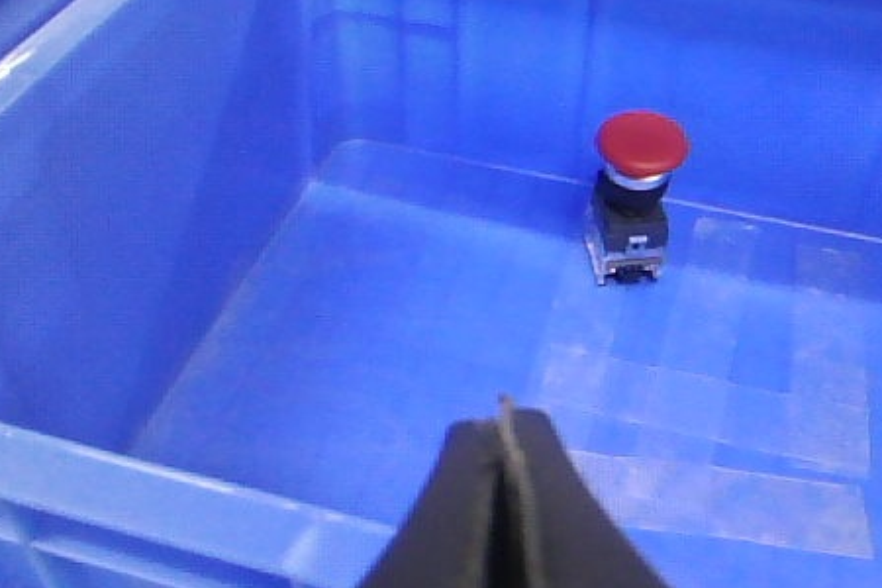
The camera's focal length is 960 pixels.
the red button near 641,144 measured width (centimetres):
3.5
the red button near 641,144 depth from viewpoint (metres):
0.380
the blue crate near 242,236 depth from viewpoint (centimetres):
40.9
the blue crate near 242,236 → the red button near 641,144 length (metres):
0.173
